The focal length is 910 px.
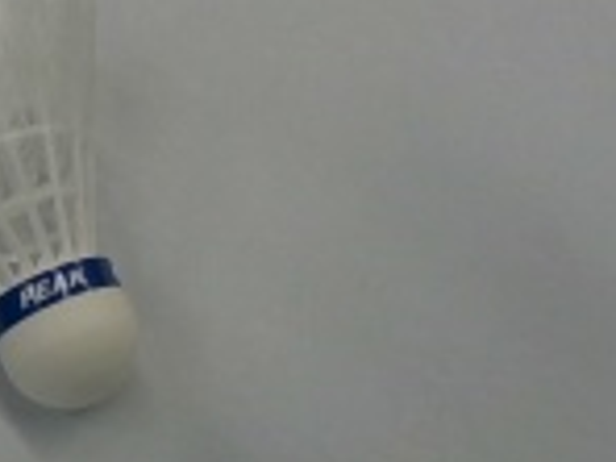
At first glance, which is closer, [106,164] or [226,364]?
[226,364]

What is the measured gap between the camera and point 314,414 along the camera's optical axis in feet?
0.584

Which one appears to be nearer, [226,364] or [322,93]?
[226,364]

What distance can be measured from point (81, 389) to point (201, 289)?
0.131 ft

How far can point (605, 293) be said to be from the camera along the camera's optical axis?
20.3 centimetres

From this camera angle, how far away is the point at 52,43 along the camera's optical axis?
16.4 cm

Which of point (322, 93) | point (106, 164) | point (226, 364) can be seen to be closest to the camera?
point (226, 364)

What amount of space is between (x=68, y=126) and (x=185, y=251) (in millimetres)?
42

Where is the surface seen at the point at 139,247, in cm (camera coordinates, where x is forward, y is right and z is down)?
(19.4, -3.7, 0.4)

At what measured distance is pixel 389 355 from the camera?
0.187 m

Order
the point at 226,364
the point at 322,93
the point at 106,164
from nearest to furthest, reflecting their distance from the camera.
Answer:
the point at 226,364
the point at 106,164
the point at 322,93

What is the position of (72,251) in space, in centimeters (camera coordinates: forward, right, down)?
(16.0, -4.3, 0.4)

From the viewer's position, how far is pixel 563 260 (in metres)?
0.206

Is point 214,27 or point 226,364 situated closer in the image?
point 226,364

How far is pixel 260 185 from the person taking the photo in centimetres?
20.7

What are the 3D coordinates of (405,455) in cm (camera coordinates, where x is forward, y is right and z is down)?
(17.6, 1.7, 4.1)

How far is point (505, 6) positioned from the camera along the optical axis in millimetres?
252

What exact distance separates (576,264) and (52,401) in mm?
115

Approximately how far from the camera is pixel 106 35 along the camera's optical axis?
9.00 inches

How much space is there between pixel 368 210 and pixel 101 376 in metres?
0.075

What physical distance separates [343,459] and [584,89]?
0.388 feet

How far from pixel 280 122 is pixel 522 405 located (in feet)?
0.272

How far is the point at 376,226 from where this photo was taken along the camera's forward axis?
20.5 cm
